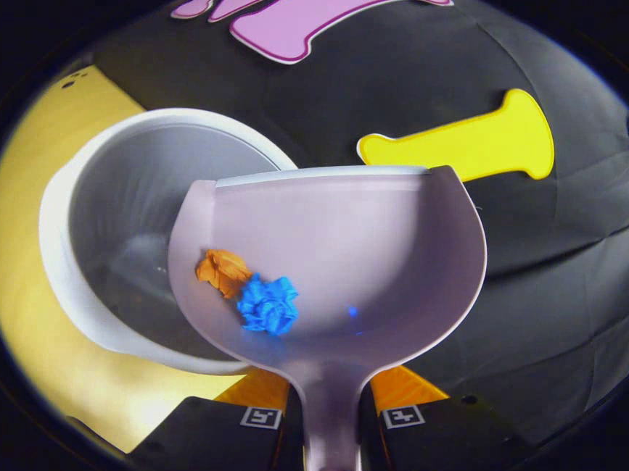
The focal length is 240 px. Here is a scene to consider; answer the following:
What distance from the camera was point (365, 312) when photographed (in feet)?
0.465

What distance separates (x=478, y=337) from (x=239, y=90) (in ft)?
2.414

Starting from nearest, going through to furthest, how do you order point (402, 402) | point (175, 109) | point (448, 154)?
point (402, 402), point (175, 109), point (448, 154)

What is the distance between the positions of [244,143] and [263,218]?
0.098 metres

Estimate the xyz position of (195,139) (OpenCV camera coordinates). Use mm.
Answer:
(-109, -100, 175)

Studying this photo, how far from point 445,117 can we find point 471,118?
3.9cm

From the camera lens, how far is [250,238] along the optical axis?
165 mm

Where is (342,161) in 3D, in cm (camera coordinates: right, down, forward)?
(4.3, -13.3, 34.8)

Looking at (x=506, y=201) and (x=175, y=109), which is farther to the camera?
(x=506, y=201)

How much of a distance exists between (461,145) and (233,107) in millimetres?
356

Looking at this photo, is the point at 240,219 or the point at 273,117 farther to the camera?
the point at 273,117

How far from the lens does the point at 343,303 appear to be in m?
0.146

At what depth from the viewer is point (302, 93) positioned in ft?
0.897

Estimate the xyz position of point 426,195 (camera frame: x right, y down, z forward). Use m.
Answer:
(0.083, -0.035, 0.157)

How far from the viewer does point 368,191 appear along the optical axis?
16.2 centimetres

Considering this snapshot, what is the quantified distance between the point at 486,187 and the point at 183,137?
1.335ft

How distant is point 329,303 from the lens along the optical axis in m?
0.147

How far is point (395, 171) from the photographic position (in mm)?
161

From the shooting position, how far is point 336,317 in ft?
0.468

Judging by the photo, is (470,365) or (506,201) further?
(470,365)

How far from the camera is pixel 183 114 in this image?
0.489 feet

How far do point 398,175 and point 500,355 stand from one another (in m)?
0.604

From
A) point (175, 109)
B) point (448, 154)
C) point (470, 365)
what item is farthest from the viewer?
point (470, 365)
